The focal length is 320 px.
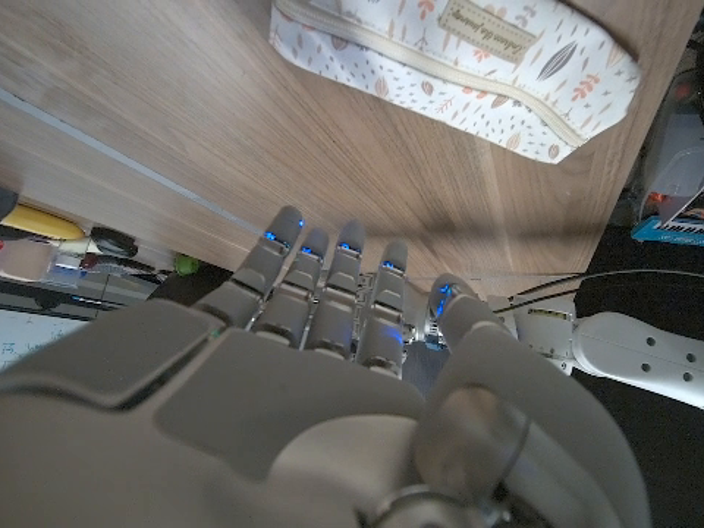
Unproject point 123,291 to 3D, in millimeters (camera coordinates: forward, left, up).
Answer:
(2027, 1285, -147)

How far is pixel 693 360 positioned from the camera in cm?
29.4

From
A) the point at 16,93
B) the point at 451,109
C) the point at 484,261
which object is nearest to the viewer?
the point at 451,109

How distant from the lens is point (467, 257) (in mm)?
499

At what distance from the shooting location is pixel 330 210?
0.41 meters

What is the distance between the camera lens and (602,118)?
0.599 ft

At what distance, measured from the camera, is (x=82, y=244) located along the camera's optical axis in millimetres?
814

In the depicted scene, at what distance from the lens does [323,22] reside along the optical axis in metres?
0.17

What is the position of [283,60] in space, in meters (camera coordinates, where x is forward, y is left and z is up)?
(0.215, 0.041, 0.119)

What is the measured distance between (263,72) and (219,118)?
73mm

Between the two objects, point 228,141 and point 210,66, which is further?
point 228,141

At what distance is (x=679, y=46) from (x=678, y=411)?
1882 millimetres

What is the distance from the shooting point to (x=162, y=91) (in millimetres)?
264

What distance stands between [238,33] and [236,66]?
0.03 meters

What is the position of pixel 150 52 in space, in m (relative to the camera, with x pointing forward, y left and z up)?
(0.231, 0.128, 0.127)

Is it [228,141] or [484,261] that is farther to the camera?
[484,261]

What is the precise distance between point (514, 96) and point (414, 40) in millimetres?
74

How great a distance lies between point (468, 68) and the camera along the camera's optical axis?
179mm

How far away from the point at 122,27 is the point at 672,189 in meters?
1.75

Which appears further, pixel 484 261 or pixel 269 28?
pixel 484 261

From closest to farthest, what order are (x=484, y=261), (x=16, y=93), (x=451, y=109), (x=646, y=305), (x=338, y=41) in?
(x=338, y=41), (x=451, y=109), (x=16, y=93), (x=484, y=261), (x=646, y=305)

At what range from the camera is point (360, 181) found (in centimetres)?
33.6
